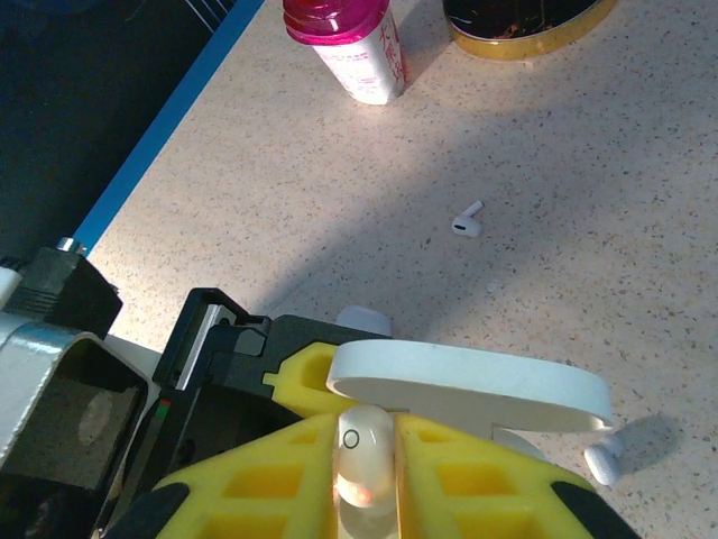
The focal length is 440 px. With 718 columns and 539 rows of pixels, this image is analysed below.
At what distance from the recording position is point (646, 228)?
11.43 inches

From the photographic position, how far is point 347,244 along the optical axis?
0.39 meters

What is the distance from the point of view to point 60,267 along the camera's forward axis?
86 millimetres

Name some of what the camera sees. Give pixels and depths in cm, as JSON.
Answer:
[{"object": "gold-rimmed stand", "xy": [528, 21], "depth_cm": 37.0}, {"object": "lid", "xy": [472, 386], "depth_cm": 7.9}, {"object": "pink-capped bottle", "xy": [347, 40], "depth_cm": 34.6}]

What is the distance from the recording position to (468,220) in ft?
1.10

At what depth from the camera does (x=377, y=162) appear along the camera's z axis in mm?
406

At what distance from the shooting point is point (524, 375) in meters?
0.08

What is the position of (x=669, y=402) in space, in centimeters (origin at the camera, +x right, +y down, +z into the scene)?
(17.8, 7.4, 25.1)

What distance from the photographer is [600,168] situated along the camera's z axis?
31.8 centimetres

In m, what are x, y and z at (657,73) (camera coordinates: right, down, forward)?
(0.224, -0.151, 0.328)

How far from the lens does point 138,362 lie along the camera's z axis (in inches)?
5.07

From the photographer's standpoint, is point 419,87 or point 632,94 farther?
point 419,87

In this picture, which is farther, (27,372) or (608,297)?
(608,297)

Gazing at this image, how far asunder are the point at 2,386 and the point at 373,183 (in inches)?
13.89

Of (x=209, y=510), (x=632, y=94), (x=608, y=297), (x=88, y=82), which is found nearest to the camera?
(x=209, y=510)

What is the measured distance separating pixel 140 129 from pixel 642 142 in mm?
597

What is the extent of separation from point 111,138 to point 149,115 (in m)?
0.06

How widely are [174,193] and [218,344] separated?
0.43 metres
